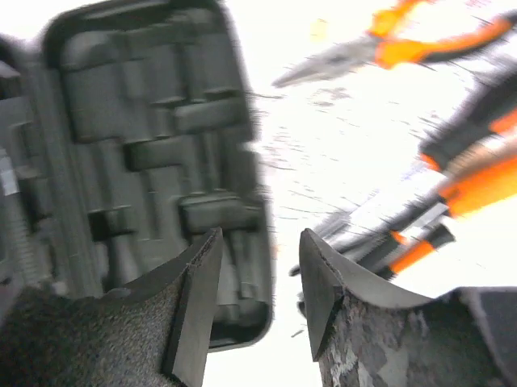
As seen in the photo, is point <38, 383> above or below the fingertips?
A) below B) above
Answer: A
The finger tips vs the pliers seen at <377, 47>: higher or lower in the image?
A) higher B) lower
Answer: B
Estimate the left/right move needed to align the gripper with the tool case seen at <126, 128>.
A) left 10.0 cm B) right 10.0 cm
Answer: A
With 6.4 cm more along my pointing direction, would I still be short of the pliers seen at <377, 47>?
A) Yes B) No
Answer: A
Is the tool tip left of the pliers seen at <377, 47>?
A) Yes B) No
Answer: A
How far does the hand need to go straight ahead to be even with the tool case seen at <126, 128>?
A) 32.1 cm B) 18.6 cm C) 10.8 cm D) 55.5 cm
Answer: C
